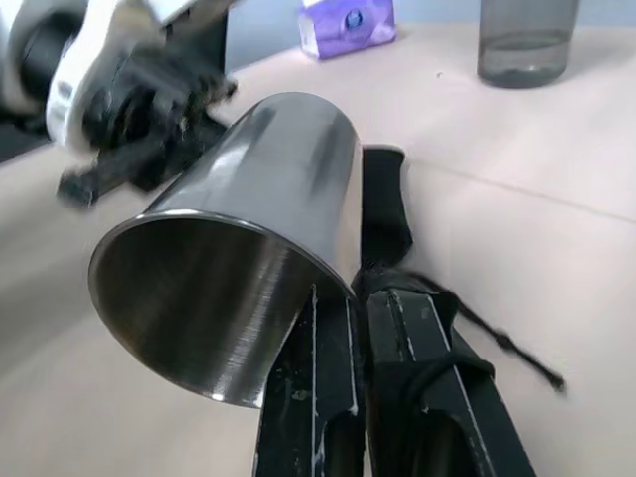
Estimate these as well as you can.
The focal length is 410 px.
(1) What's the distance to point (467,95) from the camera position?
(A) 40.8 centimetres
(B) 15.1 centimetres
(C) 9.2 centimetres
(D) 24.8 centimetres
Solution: A
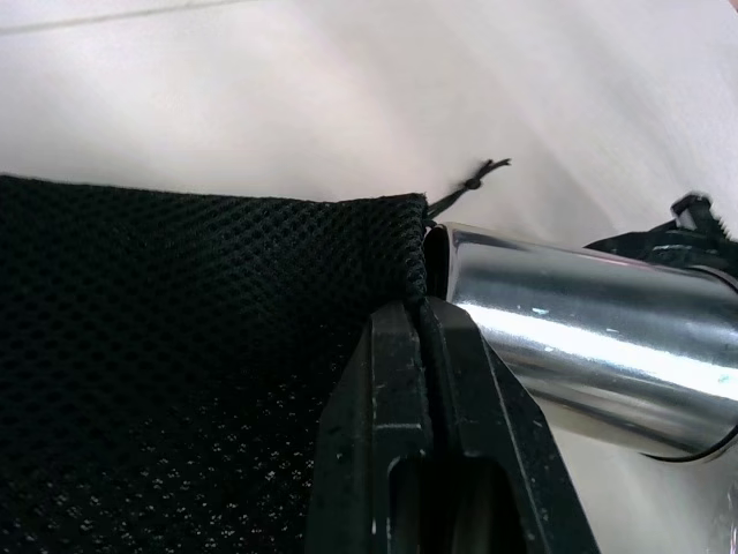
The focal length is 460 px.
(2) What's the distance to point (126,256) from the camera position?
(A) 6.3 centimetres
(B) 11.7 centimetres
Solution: B
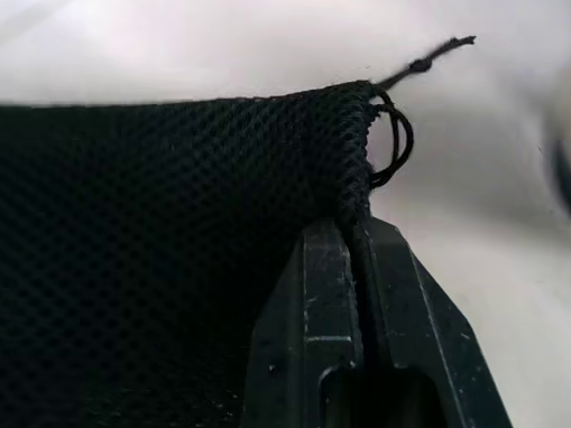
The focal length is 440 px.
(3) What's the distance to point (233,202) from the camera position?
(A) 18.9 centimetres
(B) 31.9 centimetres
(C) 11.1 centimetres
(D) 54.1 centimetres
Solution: C
